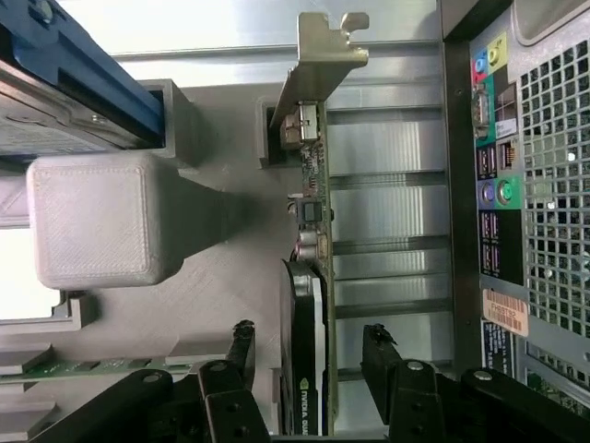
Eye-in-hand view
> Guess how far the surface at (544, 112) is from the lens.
Approximately 15.0 centimeters.
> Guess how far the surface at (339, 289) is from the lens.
Approximately 22.3 centimeters.
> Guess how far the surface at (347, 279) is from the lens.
Approximately 22.3 centimeters.
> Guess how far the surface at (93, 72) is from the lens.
Approximately 11.4 centimeters.
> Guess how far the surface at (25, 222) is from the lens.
Approximately 19.8 centimeters.
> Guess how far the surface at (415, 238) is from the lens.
Approximately 22.4 centimeters.
